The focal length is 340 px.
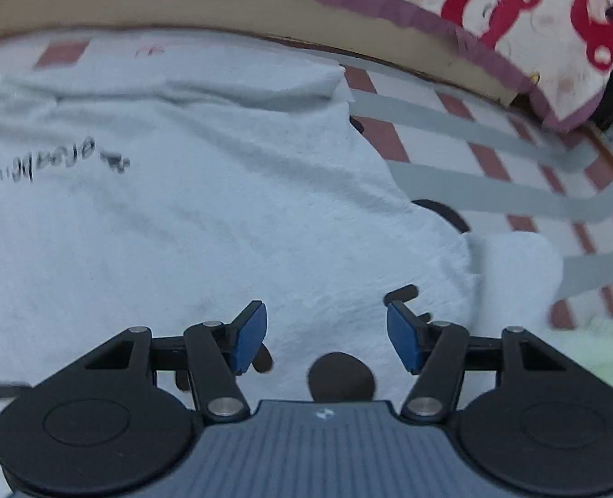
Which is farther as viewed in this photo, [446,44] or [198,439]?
[446,44]

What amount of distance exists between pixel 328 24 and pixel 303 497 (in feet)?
1.799

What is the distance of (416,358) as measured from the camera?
10.1 centimetres

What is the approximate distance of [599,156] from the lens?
617 mm

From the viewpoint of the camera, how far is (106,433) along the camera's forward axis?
4.9cm

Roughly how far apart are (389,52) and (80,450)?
2.011 feet

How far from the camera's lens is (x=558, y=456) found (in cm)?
3.9

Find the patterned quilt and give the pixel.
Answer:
[524, 2]

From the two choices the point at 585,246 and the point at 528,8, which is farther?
the point at 585,246

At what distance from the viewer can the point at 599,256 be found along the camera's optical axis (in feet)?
1.770

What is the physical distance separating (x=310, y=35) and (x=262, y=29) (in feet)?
0.249

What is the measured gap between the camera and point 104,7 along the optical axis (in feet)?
1.115

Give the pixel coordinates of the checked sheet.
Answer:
(478, 148)

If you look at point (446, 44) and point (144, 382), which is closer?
point (144, 382)

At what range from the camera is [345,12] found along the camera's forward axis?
1.375 feet

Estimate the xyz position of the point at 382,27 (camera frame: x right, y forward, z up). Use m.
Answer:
(0.118, 0.447, 0.354)

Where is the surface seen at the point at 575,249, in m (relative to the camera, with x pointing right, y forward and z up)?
(0.536, 0.518, -0.007)

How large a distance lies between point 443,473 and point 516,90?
81.4 cm

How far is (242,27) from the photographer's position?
42.2 centimetres
